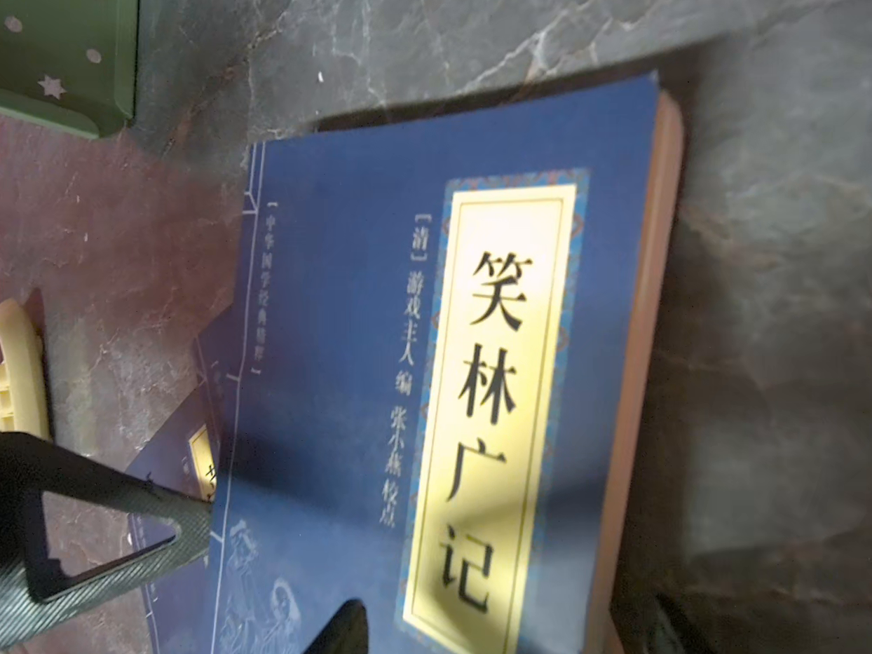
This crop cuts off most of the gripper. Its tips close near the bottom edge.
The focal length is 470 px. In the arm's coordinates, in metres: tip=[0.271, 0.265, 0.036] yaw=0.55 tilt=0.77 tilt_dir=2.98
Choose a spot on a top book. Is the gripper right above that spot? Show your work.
Top book: at (344, 388)
Where the gripper would land: (502, 633)
Gap right in the picture ≈ -0.054 m
Gap up in the picture ≈ 0.045 m
Picture right, in the arm's axes = (cos(yaw), sin(yaw)) = (cos(0.55), sin(0.55)) = (0.853, 0.523)
Picture up, in the arm's axes = (-sin(yaw), cos(yaw)) = (-0.523, 0.853)
Move = gap right · picture right + gap up · picture up = -0.054 · (0.853, 0.523) + 0.045 · (-0.523, 0.853) = (-0.070, 0.010) m
New position = tip + move = (0.271, 0.265) + (-0.070, 0.010) = (0.201, 0.275) m
Distance to move = √((-0.070)² + 0.010²) = 0.071 m
Lined up (within 0.02 m)? 0.071 ≥ 0.02, so no
